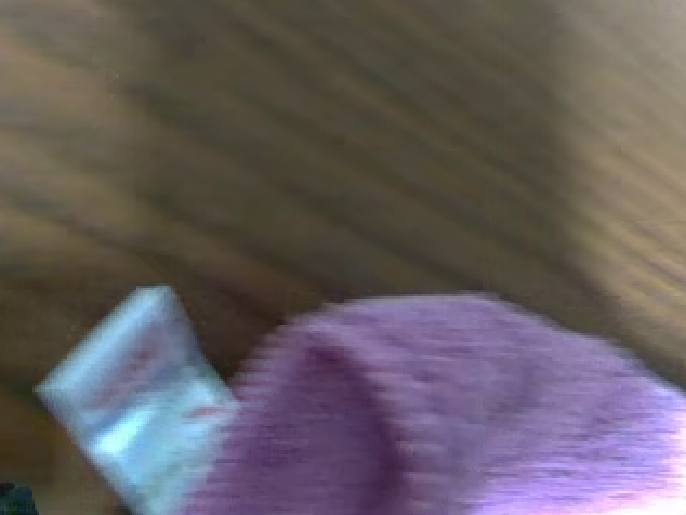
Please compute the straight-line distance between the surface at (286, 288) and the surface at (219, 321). 1.3 centimetres
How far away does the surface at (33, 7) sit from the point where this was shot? 10.3 centimetres
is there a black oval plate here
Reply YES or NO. NO
